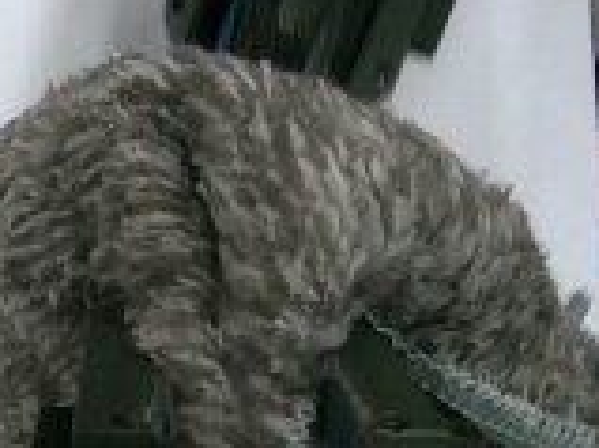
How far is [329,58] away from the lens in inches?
7.19

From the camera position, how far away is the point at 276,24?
0.603ft

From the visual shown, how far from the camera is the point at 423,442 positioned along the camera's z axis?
0.073m

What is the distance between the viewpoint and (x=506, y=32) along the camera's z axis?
0.299m

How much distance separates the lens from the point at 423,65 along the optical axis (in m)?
0.288

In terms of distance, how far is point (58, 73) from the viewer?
0.266 metres

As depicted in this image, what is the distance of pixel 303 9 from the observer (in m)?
0.184

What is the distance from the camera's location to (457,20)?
298mm

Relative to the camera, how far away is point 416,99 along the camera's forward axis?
0.925 feet
